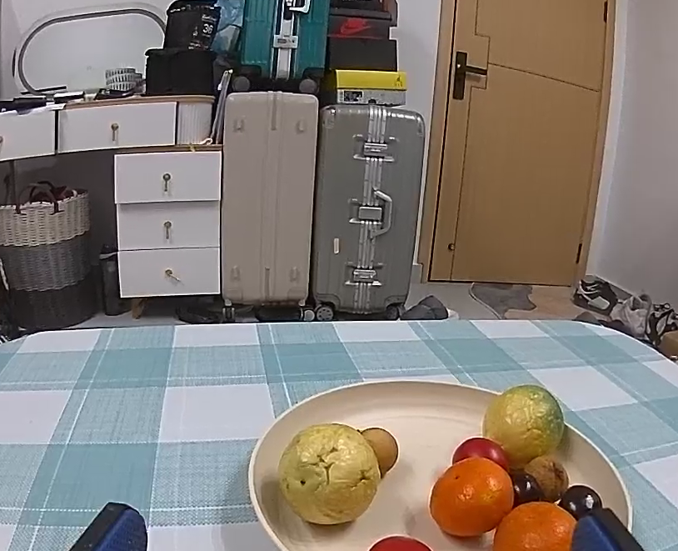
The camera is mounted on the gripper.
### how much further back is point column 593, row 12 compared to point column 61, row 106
2.3 ft

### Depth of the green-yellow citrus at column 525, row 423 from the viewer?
1.0 ft

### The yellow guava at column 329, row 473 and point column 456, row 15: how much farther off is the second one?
6.5 ft

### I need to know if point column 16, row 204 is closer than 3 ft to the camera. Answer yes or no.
No

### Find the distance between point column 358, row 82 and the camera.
6.1 ft

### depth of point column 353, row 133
5.8 ft

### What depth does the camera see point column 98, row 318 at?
6.2 ft

